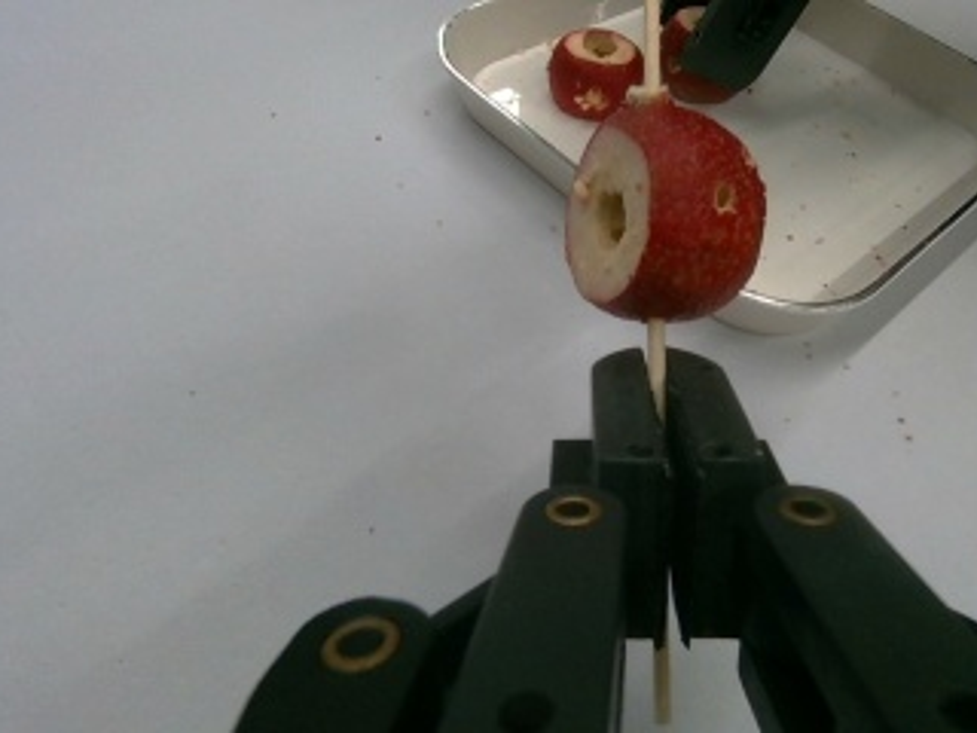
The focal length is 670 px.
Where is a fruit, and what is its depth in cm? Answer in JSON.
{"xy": [667, 212], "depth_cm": 7.5}
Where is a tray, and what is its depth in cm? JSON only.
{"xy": [889, 132], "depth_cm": 22.0}
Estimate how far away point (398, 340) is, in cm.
15.4
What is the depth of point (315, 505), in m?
0.130
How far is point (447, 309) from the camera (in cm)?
16.1
